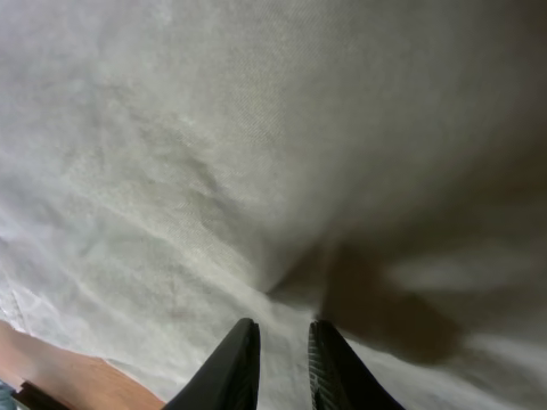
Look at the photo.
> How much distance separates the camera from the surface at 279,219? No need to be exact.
I'd estimate 97 mm.
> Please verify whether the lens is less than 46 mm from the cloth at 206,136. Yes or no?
No
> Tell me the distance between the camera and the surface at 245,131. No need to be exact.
Roughly 91 mm.
